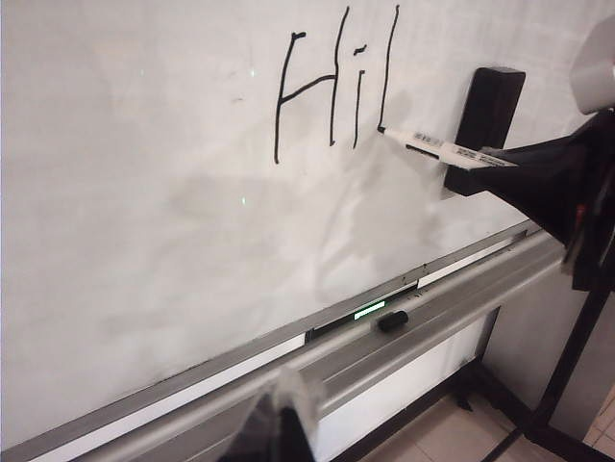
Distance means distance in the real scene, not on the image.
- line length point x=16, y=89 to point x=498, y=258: 23.5 inches.
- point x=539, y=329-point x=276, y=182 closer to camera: Point x=276, y=182.
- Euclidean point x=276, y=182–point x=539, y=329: 54.5 inches.
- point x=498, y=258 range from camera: 24.8 inches.
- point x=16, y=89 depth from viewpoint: 7.7 inches.
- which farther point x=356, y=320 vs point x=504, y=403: Point x=504, y=403.
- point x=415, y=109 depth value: 14.9 inches.
